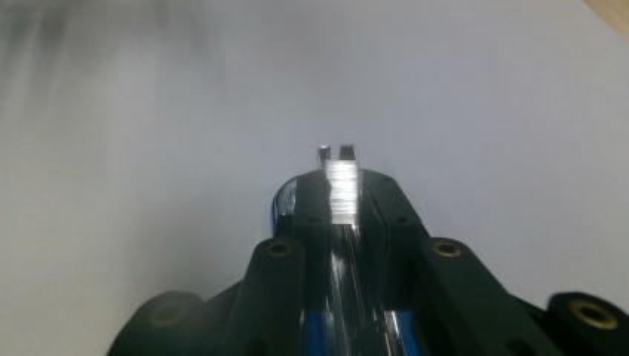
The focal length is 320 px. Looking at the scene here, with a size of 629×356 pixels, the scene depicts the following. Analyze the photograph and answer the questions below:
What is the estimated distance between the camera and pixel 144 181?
16.6 centimetres

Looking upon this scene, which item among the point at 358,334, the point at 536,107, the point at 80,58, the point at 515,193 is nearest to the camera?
the point at 358,334

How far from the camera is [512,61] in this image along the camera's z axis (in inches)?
8.31

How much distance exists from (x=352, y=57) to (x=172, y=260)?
0.16 meters

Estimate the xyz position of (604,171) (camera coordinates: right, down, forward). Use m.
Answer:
(0.149, -0.003, 0.164)

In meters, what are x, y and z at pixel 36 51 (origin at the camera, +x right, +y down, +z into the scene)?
(-0.196, -0.089, 0.226)

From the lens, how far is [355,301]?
0.09 meters

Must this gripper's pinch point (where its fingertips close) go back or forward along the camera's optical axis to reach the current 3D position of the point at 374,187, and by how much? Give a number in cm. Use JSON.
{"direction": "back", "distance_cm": 2.2}

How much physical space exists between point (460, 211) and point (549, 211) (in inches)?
1.67

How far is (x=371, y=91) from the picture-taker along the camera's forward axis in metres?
0.20

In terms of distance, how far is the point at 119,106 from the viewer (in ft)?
0.64

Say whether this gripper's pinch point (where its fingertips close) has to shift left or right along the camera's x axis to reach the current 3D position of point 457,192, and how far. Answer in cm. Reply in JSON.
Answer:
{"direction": "right", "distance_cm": 6.2}

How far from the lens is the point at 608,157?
0.553 feet

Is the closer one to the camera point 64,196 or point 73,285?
point 73,285

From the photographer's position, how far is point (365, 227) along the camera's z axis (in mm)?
86

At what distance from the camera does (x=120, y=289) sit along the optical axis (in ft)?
0.45

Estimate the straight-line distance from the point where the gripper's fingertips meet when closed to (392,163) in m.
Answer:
0.07

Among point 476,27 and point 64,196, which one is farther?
point 476,27

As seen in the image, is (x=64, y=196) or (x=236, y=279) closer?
(x=236, y=279)

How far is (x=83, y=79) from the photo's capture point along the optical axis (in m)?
0.21

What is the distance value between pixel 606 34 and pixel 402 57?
146 mm

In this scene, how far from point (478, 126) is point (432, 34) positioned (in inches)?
3.43

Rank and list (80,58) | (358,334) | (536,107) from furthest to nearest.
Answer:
(80,58), (536,107), (358,334)

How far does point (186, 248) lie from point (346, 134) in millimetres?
101

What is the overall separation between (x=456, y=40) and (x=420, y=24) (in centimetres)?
2.9

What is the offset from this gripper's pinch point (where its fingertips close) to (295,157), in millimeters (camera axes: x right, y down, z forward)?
(-18, -17, 60)

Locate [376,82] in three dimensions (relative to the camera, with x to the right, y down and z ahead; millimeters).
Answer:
(39, -60, 203)
